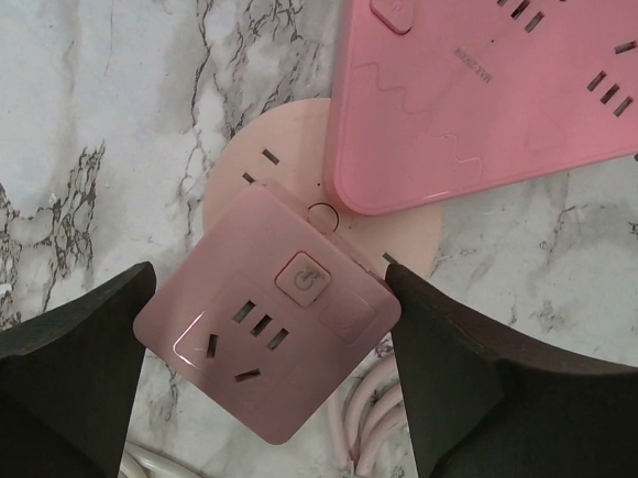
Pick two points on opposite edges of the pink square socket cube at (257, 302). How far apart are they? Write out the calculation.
Physical size ≈ 5.5 cm
Edges: (193, 250), (346, 376)
Apparent size = sqrt((346 - 193)^2 + (376 - 250)^2) = 198 px
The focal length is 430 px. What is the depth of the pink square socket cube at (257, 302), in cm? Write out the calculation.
Depth = focal length * physical size / apparent size = 430 * 5.5 / 198 = 11.9 cm
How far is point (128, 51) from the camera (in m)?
0.204
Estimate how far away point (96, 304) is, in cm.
10.5
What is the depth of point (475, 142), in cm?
14.4
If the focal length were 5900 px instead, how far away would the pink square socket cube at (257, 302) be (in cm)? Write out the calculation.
Depth = focal length * physical size / apparent size = 5900 * 5.5 / 198 = 163.9 cm
